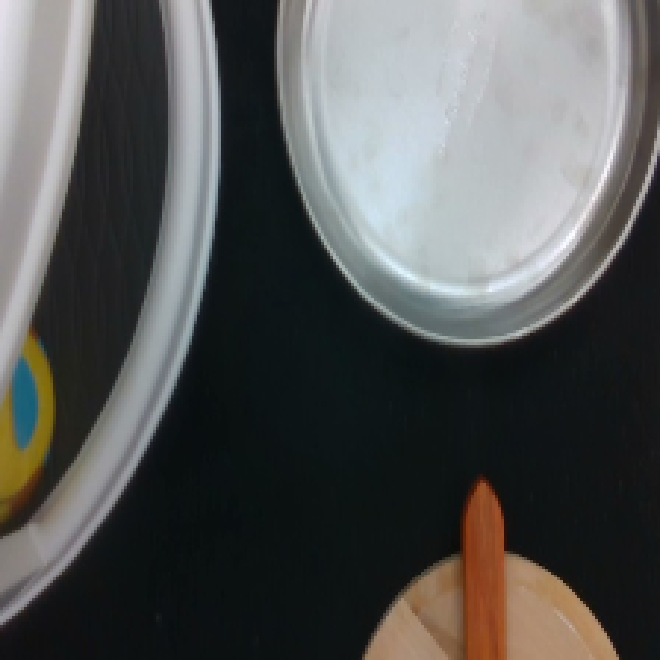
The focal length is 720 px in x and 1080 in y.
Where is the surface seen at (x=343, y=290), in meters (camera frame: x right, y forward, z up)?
(0.001, 0.319, 0.012)

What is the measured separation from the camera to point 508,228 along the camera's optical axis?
31.9 centimetres

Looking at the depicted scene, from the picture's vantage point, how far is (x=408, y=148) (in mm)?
319

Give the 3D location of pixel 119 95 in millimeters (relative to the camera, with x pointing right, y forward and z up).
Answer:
(-93, 306, 66)

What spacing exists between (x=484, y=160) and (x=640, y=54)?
2.95 inches

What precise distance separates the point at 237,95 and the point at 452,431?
13.7 centimetres

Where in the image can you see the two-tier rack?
[139, 325]

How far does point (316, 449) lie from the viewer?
0.317 meters

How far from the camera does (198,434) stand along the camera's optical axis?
0.317 meters

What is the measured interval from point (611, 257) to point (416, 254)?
84 mm

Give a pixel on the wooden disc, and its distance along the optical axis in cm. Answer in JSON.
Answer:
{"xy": [546, 620], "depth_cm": 31.4}

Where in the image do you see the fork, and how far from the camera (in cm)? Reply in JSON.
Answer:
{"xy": [484, 567], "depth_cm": 30.8}

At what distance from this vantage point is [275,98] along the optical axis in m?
0.321

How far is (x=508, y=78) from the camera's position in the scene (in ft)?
1.053

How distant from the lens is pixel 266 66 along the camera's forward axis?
32.1 centimetres

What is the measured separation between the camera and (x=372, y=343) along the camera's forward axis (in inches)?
12.52

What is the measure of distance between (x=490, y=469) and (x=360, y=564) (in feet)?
0.207

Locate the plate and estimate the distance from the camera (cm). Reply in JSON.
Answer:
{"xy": [472, 154], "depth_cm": 32.0}
